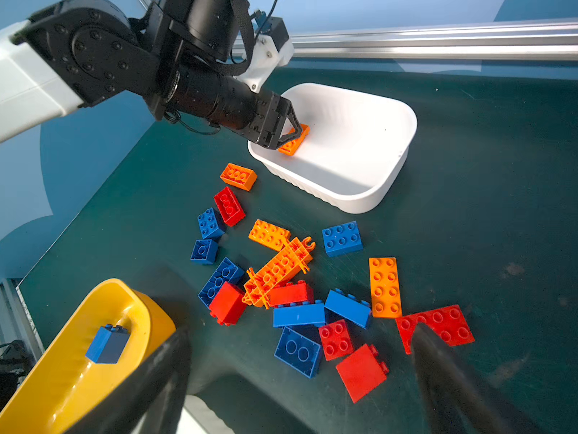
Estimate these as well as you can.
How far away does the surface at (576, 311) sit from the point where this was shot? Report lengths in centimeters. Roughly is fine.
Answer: 23 centimeters
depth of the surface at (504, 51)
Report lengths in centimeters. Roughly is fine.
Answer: 29 centimeters
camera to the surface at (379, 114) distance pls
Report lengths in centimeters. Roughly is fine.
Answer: 36 centimeters
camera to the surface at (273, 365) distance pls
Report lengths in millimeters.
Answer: 309 millimeters
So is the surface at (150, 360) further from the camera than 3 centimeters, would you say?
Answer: yes
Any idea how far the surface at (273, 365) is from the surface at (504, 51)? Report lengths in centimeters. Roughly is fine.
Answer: 48 centimeters
